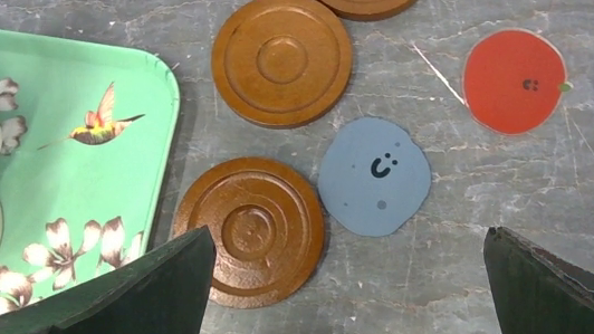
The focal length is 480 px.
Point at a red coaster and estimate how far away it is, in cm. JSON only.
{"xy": [514, 80], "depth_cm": 37.6}
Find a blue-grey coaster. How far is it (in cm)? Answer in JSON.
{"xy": [374, 175], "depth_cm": 36.2}
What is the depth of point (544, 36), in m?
0.383
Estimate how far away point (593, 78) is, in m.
0.375
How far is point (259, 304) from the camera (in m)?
0.339
